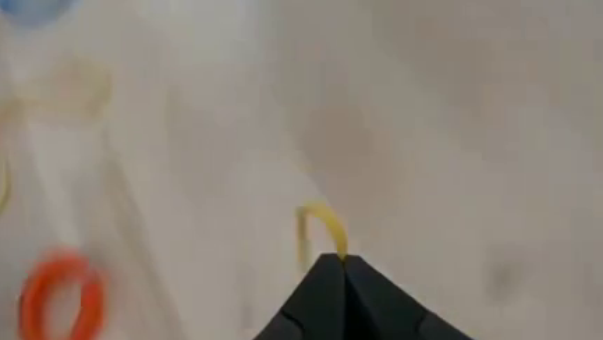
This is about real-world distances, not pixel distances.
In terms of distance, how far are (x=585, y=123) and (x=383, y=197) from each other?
0.386 feet

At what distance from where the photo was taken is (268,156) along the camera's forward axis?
0.26 meters

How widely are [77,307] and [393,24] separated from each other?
24.7cm

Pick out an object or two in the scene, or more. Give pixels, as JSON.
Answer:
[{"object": "yellow rubber band", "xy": [320, 229]}]

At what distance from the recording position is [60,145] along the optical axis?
0.912 ft

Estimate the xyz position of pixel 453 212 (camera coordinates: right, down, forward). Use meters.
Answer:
(0.077, 0.022, 0.229)

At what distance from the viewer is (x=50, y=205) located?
25.8 cm

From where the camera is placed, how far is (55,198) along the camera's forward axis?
260mm

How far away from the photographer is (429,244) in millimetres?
222

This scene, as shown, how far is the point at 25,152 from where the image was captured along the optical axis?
0.28 metres

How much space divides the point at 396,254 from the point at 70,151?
20.2 centimetres

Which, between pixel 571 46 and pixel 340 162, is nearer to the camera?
pixel 340 162

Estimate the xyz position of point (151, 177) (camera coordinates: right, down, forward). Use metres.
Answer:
(-0.086, 0.005, 0.259)

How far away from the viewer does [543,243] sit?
21.6 centimetres

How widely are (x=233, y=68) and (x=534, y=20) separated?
0.619ft

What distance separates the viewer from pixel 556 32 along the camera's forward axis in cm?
27.6

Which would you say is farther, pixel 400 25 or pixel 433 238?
pixel 400 25

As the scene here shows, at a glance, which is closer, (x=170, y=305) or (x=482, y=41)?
(x=170, y=305)
